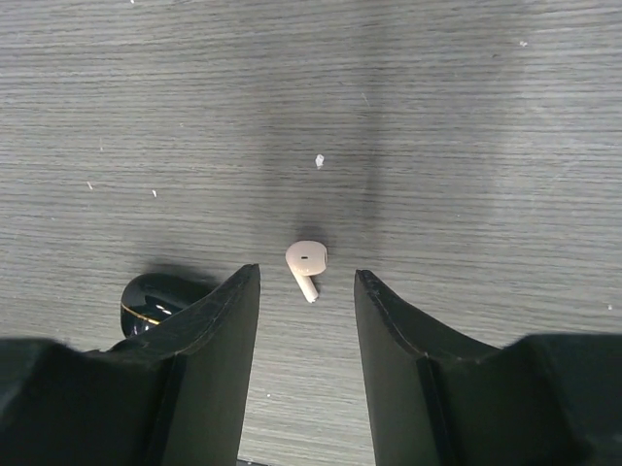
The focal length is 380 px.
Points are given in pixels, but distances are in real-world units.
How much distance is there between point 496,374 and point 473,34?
4.98 inches

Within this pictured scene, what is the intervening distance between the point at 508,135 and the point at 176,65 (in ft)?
0.434

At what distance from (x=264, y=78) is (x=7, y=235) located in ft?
0.560

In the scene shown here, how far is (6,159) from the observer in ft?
0.615

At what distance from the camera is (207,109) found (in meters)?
0.158

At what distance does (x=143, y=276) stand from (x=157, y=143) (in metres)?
0.064

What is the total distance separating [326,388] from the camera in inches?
7.92

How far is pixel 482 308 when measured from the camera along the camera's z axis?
0.545ft

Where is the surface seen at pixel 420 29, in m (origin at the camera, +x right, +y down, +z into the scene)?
(0.038, -0.071, 0.132)

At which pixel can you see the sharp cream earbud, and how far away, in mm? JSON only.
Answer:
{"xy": [308, 262], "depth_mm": 162}

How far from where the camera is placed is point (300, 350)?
0.195m

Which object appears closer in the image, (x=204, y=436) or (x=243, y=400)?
(x=204, y=436)

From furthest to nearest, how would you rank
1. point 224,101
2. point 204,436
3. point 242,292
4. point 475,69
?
point 224,101 → point 475,69 → point 242,292 → point 204,436

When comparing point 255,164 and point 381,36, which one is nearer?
point 381,36

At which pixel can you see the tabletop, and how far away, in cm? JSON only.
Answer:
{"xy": [334, 165], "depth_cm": 15.6}

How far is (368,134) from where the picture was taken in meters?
0.149

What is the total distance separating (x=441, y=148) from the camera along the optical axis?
0.476 feet

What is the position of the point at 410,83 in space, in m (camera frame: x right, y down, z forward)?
(0.036, -0.055, 0.139)

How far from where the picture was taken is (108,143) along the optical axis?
173 millimetres
